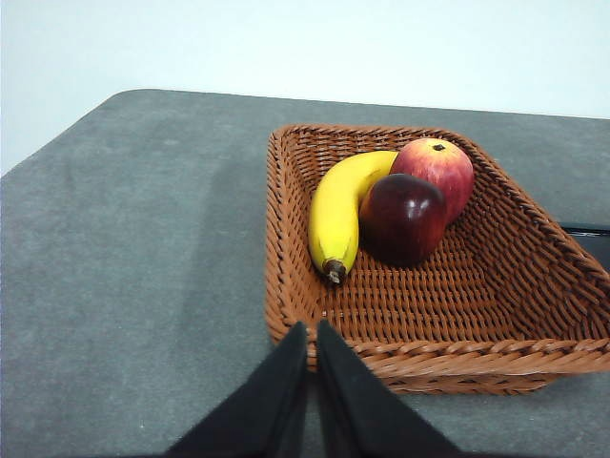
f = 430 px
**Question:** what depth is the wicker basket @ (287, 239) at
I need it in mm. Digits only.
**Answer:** 252

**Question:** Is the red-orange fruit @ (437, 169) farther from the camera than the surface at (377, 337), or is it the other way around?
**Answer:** red-orange fruit @ (437, 169)

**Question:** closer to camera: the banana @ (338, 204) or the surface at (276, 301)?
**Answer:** surface at (276, 301)

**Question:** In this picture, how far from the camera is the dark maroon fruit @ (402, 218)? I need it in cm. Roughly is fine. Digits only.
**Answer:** 30

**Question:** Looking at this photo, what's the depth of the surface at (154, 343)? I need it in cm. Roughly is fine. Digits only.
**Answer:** 26

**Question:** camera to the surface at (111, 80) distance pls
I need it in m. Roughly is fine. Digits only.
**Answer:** 0.69

